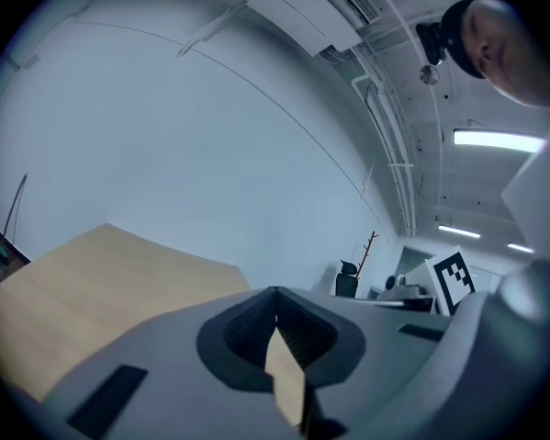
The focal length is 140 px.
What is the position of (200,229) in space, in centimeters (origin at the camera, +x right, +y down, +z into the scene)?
(-52.9, 6.7, 91.4)

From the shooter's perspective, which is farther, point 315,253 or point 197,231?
point 315,253

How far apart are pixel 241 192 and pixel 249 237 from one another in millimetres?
367

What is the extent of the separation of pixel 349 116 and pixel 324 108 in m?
0.535

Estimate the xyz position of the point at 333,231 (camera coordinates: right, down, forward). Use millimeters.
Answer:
(727, 138, 1640)

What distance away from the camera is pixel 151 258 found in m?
0.592

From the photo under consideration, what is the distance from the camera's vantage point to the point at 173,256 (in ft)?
2.466

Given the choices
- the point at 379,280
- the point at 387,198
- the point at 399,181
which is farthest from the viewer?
the point at 379,280

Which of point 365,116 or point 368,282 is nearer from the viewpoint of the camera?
point 365,116

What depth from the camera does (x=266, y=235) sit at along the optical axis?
118.8cm

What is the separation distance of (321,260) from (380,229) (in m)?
1.821

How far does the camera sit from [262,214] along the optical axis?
3.698 feet

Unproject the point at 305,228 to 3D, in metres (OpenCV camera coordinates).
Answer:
(0.308, 0.085, 1.389)

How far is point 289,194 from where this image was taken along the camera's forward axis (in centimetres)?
121.9

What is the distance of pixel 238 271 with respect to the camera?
1.027 meters

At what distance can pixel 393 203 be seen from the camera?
2679 mm

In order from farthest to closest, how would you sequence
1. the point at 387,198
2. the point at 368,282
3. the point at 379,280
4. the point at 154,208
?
1. the point at 379,280
2. the point at 368,282
3. the point at 387,198
4. the point at 154,208

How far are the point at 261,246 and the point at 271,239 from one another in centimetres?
11.1

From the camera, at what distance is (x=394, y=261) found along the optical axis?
3562 millimetres

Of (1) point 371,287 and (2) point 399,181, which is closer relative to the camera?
(2) point 399,181

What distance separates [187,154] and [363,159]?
217.5 cm

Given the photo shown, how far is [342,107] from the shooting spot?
4.582 feet

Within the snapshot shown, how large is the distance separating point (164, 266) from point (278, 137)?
1.216 metres
